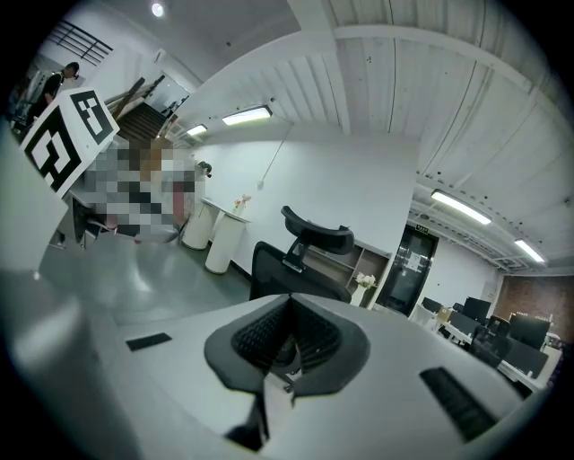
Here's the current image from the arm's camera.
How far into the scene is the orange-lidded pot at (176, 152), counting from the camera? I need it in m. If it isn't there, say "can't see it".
can't see it
